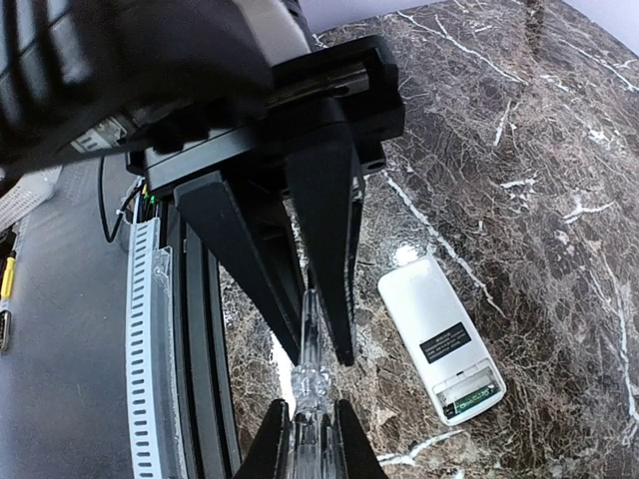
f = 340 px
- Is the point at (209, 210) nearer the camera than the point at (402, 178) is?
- Yes.
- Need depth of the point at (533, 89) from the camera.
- Approximately 34.4 centimeters.
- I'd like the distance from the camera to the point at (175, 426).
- It's about 27.1 centimeters away.
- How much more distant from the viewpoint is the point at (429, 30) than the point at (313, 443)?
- Close to 38.5 centimeters.
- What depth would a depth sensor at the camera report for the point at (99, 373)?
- Maybe 32.0 centimeters.
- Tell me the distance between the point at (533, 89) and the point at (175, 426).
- Straight line: 55.7 centimeters.
